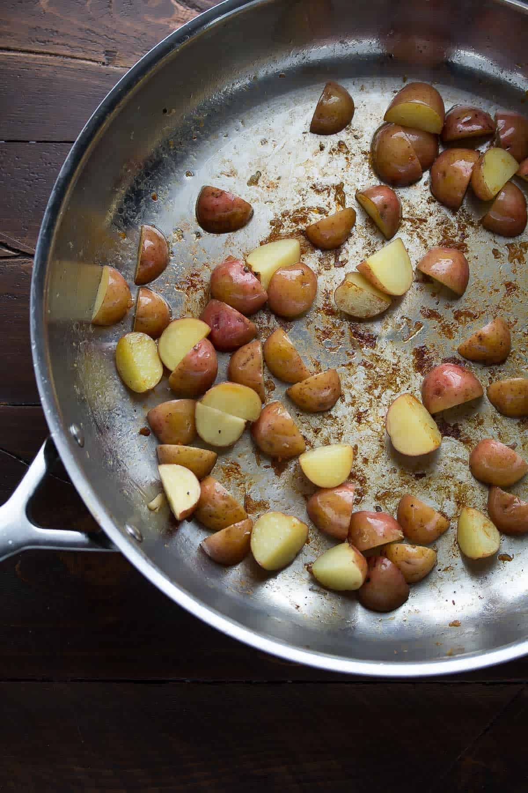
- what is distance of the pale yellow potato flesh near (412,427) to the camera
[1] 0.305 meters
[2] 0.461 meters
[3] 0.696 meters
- [2] 0.461 meters
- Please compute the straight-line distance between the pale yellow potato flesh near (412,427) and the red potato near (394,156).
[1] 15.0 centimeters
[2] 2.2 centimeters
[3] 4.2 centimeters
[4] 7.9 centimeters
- [1] 15.0 centimeters
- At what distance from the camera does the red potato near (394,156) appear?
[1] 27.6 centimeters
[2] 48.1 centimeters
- [2] 48.1 centimeters
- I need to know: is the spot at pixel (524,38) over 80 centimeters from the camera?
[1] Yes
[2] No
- [2] No
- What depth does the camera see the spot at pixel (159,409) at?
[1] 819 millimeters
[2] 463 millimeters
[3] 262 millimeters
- [2] 463 millimeters
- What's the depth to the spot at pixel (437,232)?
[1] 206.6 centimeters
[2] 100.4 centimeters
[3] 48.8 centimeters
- [3] 48.8 centimeters
